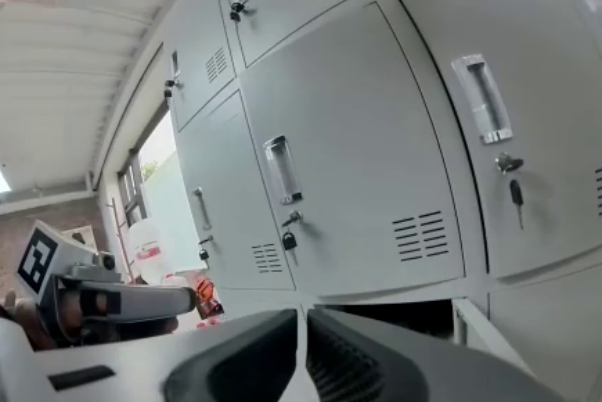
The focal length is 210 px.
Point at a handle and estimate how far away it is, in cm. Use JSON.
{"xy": [276, 149], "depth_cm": 33.3}
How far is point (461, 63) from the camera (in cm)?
18.2
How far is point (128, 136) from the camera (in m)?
2.294
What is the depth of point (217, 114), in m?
0.424
